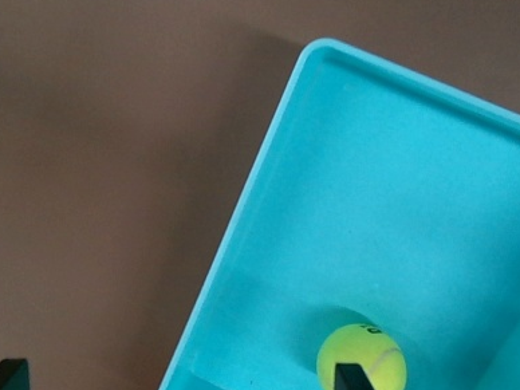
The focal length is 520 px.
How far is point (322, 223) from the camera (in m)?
0.39
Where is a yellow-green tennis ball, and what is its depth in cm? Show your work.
Location: (365, 345)
Endpoints: (317, 355), (406, 371)
Apparent span = sqrt((406 - 317)**2 + (371 - 355)**2) = 90 px
Actual span ~ 6.3 cm
Depth = focal length * actual span / apparent span = 520 * 6.3 / 90 = 36.4 cm
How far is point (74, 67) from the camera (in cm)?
39.7
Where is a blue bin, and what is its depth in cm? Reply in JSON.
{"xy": [409, 204], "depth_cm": 37.5}
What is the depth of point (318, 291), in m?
0.41
